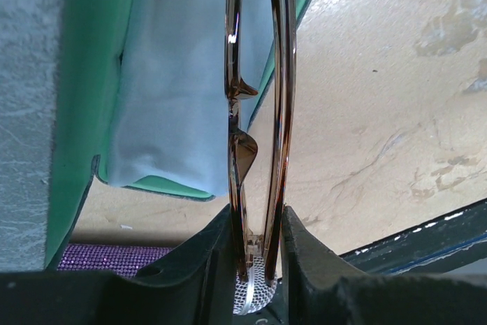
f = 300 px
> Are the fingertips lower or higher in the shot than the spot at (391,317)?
The fingertips are higher in the shot.
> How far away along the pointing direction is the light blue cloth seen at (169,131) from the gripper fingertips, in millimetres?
31 millimetres more.
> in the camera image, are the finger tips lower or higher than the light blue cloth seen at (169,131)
In the camera image, the finger tips appear lower than the light blue cloth seen at (169,131).
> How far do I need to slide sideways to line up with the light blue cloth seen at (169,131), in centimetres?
Around 4.5 centimetres to the left.
